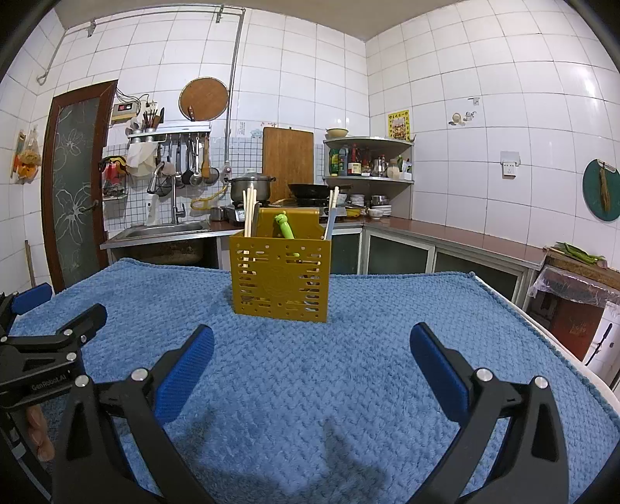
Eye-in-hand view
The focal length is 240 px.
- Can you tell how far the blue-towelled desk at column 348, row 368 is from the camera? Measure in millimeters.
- Approximately 256 millimeters.
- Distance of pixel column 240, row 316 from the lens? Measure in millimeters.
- It's about 362 millimeters away.
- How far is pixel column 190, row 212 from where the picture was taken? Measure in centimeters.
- Estimated at 145.2 centimeters.
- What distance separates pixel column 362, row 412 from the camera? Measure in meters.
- That's 0.191 meters.
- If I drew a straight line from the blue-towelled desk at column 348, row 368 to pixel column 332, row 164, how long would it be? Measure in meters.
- It comes to 1.882 meters.
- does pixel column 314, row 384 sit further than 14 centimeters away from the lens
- Yep
